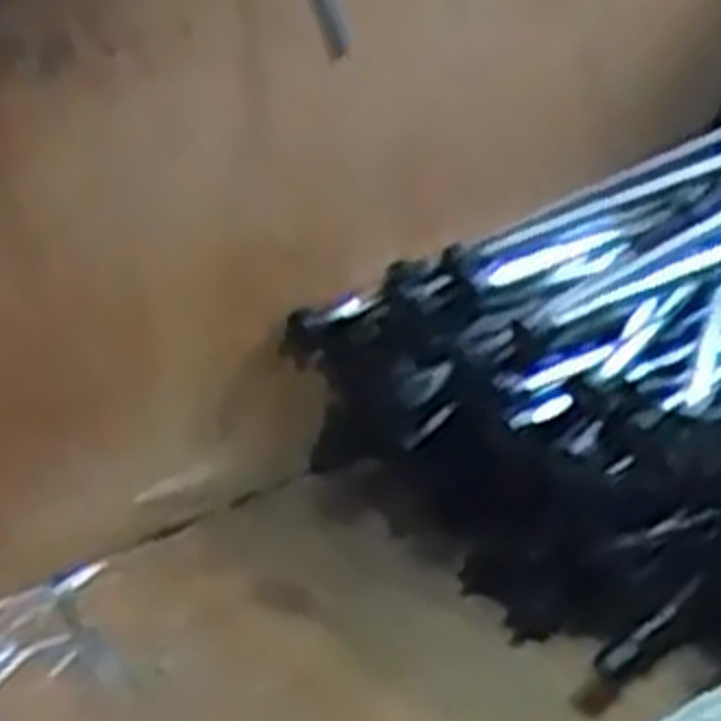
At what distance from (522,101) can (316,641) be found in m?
0.30

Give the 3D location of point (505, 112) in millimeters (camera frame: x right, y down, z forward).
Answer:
(73, -126, 787)

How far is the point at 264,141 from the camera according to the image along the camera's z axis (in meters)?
0.67

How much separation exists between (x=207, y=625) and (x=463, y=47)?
11.72 inches

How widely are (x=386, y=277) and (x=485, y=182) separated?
0.09m

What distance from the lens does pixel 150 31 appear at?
648mm

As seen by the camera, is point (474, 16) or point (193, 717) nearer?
point (193, 717)

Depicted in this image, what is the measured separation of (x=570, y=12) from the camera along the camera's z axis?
794mm

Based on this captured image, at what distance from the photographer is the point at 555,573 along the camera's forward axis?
2.252ft

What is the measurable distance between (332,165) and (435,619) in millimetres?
207

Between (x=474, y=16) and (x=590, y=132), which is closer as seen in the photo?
(x=474, y=16)

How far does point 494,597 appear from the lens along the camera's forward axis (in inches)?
26.77

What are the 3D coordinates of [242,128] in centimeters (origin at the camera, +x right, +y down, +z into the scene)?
(-5.1, -10.0, 66.2)

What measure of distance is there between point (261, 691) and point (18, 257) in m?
0.20

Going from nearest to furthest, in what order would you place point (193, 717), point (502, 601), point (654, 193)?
point (193, 717) < point (502, 601) < point (654, 193)

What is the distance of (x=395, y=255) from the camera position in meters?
0.76

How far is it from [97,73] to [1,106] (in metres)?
0.04

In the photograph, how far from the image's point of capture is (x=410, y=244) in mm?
766

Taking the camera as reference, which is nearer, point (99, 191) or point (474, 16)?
point (99, 191)

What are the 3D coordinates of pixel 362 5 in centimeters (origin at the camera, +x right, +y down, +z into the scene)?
(0.1, -15.4, 66.7)

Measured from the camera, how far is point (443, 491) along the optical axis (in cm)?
72.6

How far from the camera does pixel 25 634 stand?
67.1 cm

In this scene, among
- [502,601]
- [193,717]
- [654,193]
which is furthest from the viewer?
[654,193]
